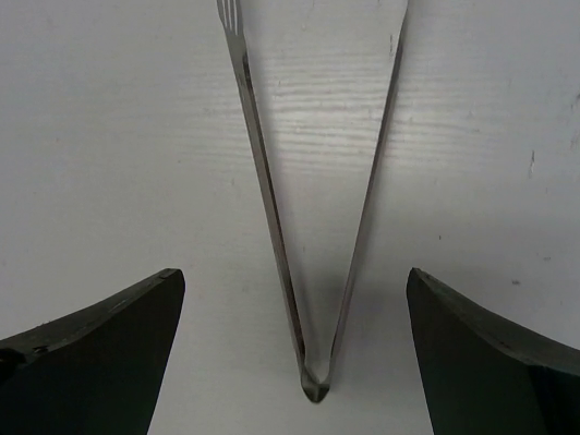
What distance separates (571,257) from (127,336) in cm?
24.0

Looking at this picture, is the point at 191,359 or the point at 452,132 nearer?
the point at 452,132

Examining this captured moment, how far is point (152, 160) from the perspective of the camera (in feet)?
0.924

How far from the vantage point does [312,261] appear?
0.874ft

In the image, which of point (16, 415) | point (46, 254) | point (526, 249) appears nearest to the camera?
point (16, 415)

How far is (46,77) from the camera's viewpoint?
0.291 metres

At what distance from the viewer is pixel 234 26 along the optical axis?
26.2cm

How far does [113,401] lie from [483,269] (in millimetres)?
213

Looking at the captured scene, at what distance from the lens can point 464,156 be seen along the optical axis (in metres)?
0.242

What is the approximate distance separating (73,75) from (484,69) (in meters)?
0.255

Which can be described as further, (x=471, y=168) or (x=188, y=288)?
(x=188, y=288)

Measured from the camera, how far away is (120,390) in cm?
10.5

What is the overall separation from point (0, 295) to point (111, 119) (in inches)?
6.19

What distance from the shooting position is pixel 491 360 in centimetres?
8.0

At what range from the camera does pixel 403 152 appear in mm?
249

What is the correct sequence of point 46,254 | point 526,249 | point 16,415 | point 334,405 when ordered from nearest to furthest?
point 16,415 → point 526,249 → point 334,405 → point 46,254

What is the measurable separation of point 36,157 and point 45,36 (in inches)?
3.11

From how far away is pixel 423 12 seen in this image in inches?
9.41

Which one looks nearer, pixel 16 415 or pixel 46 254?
pixel 16 415

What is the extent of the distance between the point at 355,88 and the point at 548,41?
0.352ft

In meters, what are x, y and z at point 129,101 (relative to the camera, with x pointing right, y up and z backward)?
(-0.103, 0.074, -0.281)

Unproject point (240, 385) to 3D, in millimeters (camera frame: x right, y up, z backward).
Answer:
(-33, -113, -286)

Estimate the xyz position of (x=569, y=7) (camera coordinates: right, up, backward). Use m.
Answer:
(0.150, 0.113, -0.224)
